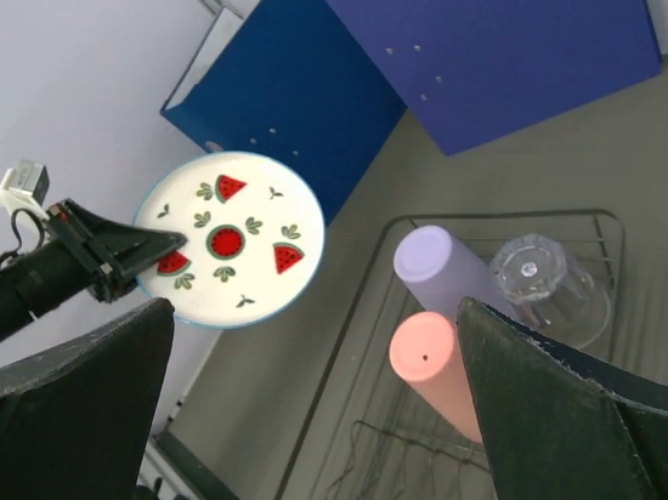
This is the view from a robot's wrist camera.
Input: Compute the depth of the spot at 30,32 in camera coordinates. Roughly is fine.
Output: 0.69 m.
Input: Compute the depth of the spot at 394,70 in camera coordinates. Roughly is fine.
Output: 0.61 m.
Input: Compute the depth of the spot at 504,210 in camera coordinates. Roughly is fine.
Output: 0.60 m.
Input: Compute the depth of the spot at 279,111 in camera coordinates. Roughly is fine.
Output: 0.72 m.
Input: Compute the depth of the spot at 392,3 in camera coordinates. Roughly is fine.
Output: 0.54 m.
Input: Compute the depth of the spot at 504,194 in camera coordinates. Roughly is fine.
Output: 0.61 m.
